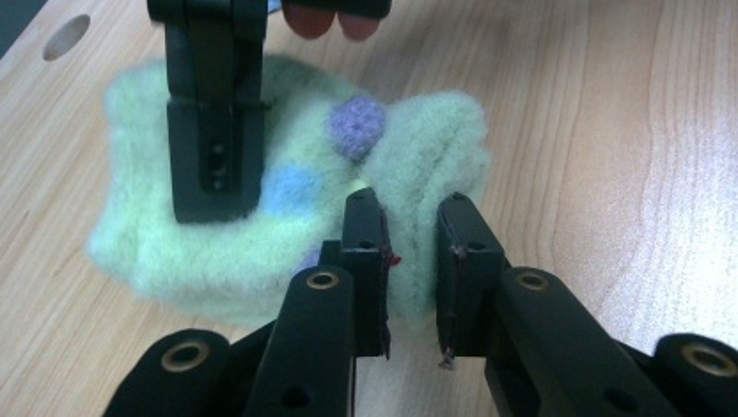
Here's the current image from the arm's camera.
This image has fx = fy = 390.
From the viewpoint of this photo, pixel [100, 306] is 16.7 cm away.
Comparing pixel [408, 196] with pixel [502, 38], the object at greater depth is pixel [502, 38].
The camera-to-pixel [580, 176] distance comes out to 11.8 cm.
